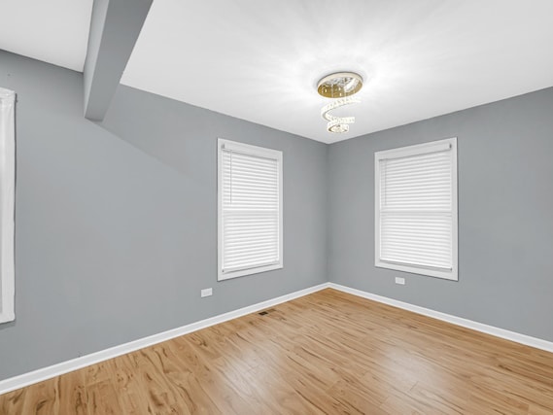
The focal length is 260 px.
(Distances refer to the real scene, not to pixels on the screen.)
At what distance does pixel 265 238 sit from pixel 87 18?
9.35ft

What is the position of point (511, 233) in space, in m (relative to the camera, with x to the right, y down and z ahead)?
(2.53, 0.28, 2.70)

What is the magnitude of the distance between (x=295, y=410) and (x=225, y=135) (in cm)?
289

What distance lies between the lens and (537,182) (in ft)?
8.30

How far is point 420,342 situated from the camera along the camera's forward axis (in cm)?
265

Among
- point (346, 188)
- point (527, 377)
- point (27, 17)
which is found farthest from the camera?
point (346, 188)

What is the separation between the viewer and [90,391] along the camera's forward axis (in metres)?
2.06

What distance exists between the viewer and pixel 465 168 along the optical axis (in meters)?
3.03

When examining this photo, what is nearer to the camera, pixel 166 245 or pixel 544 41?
pixel 544 41

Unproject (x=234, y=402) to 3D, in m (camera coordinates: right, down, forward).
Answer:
(-0.30, 1.42, 1.90)

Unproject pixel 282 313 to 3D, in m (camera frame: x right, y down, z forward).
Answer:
(0.09, 1.42, 3.49)

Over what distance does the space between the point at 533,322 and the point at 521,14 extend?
9.15 ft

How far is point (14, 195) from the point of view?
2114 mm

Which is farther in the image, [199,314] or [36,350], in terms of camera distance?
[199,314]

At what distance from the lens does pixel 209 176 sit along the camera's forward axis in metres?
3.19

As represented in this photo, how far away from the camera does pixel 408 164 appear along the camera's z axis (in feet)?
11.8

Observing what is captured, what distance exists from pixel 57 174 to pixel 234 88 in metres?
1.73

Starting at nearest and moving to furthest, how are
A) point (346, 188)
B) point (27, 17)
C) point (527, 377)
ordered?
point (27, 17) < point (527, 377) < point (346, 188)

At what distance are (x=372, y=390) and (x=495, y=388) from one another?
0.95 metres

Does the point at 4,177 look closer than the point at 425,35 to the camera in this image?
No

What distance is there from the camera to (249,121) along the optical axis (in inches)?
140

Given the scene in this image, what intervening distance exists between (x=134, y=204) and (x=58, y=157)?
0.69 metres

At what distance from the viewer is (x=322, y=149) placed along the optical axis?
4.57 m
